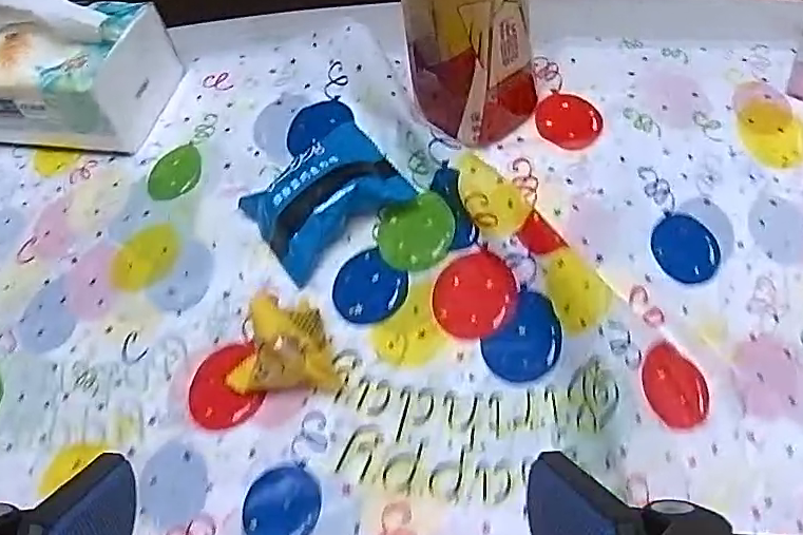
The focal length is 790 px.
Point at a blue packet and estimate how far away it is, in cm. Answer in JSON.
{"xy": [326, 198], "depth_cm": 41.8}
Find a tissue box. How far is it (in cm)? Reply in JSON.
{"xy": [57, 82], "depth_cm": 46.5}
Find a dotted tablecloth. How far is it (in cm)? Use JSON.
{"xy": [711, 399], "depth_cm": 33.9}
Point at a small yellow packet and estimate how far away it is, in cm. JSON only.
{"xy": [289, 357], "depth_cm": 37.2}
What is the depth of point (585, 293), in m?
0.366
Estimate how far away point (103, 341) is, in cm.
43.6
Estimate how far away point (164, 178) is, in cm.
49.4
